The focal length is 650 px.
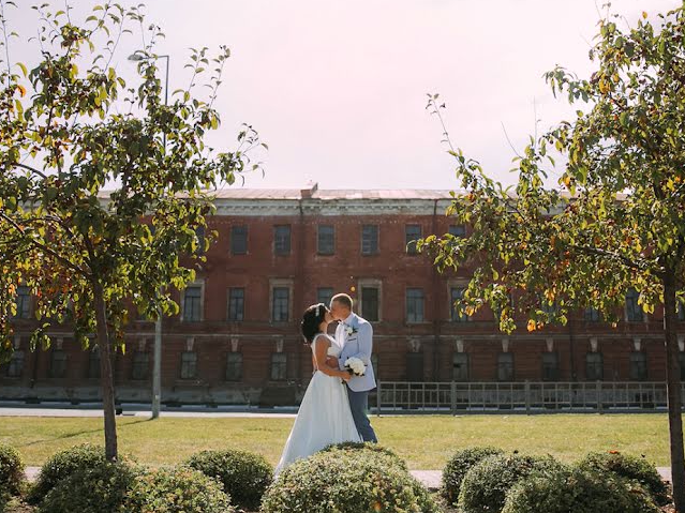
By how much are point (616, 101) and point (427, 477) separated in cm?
573

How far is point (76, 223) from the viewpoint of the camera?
225 inches

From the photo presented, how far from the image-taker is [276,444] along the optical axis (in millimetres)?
13991

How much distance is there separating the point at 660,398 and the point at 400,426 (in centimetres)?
1869

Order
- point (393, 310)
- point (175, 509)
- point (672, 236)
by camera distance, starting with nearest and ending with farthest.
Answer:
1. point (175, 509)
2. point (672, 236)
3. point (393, 310)

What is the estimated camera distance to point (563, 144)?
6.62 m

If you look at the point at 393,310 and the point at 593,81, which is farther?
the point at 393,310

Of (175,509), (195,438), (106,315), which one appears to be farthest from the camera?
(195,438)

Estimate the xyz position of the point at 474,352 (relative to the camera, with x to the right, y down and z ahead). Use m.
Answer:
(7.11, 5.20, 35.19)

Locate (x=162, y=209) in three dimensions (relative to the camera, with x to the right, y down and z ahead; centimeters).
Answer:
(-194, -51, 704)

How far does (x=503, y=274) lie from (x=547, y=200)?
1.09 m

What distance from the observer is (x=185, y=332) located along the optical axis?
3625 centimetres

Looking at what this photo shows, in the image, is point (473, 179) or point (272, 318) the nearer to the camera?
point (473, 179)

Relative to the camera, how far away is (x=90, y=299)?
729 centimetres

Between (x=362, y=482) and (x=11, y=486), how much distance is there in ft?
17.6

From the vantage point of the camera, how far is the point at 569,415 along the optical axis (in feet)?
79.4

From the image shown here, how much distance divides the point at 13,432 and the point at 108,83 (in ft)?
43.0

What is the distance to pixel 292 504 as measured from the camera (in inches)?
180

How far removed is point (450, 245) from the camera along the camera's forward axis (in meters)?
7.38

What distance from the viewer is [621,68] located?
6877mm

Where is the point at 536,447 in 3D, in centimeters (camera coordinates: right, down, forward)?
(399, 393, 1346)

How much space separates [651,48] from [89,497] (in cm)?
650
